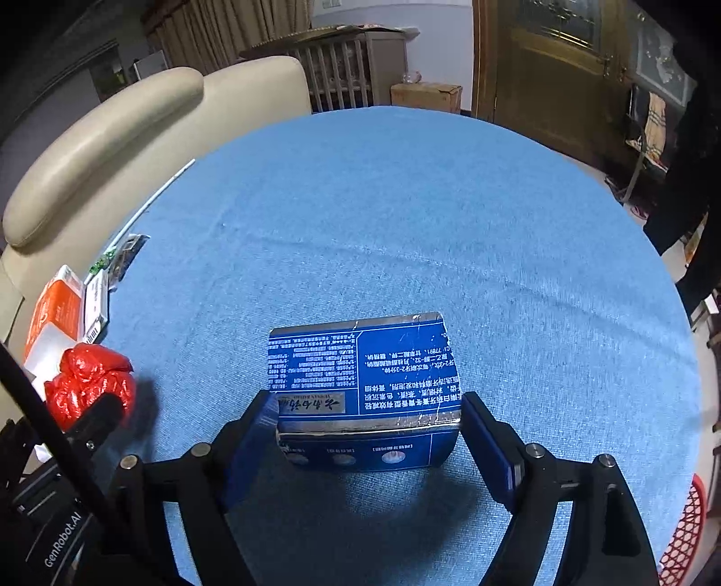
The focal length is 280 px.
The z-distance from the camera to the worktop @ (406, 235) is twenty-two centimetres.
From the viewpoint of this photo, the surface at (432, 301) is eighteen centimetres away.
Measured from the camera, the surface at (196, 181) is thirty-six centimetres away.
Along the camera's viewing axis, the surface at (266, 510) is twelve centimetres out.
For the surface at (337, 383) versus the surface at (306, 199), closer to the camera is the surface at (337, 383).
